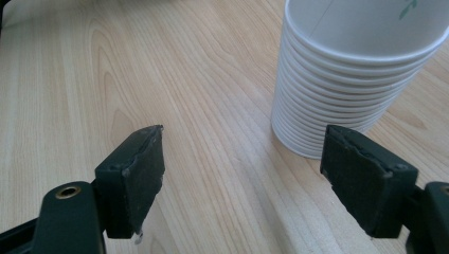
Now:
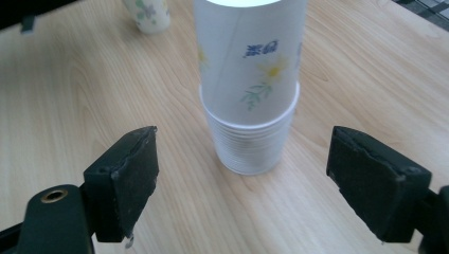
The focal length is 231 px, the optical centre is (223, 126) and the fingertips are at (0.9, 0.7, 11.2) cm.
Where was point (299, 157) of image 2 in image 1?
[386, 140]
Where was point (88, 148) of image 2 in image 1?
[108, 118]
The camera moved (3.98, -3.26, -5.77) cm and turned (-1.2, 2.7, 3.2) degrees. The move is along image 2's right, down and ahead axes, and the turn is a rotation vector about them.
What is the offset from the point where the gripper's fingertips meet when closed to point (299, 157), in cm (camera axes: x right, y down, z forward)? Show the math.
Match in image 1: (386, 140)
Lens distortion: small
Without the rotation = (386, 140) rotated by (1.2, -2.7, -3.2) degrees = (370, 126)
Parallax in x = 370 - 299 = 71 px
Pixels from centre = 370 - 223 = 147 px
Depth = (focal length · move right - pixels from centre · move ahead) / parallax = (231 · 3.98 - 147 · (-5.77)) / 71 = (919.38 - (-848.19)) / 71 = 1767.57 / 71 = 24.9 cm
Right of the camera = (x - centre x) · depth / focal length = (299 - 223) · 24.9 / 231 = 8.2 cm
Down from the camera = (y - centre y) · depth / focal length = (157 - 126) · 24.9 / 231 = 3.3 cm
Offset = (right, down, depth) - fingertips = (8.2, 3.3, 24.9) - (0.9, 0.7, 11.2) = (7.3, 2.6, 13.7) cm
Would the fingertips close on that exact spot? no
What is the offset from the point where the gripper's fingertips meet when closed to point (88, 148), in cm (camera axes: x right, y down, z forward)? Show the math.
Match in image 1: (108, 118)
Lens distortion: small
Without the rotation = (108, 118) rotated by (1.2, -2.7, -3.2) degrees = (94, 120)
Parallax in y = 120 - 148 = -28 px
Pixels from centre = 120 - 126 = -6 px
Depth = (focal length · move down - pixels from centre · move ahead) / parallax = (231 · (-3.26) - (-6) · (-5.77)) / (-28) = (-753.06 - 34.62) / (-28) = -787.68 / (-28) = 28.1 cm
Right of the camera ≈ -16.6 cm
Down from the camera ≈ 2.7 cm
Offset = (right, down, depth) - fingertips = (-16.6, 2.7, 28.1) - (0.9, 0.7, 11.2) = (-17.5, 2.0, 16.9) cm
Would the fingertips close on that exact spot? no
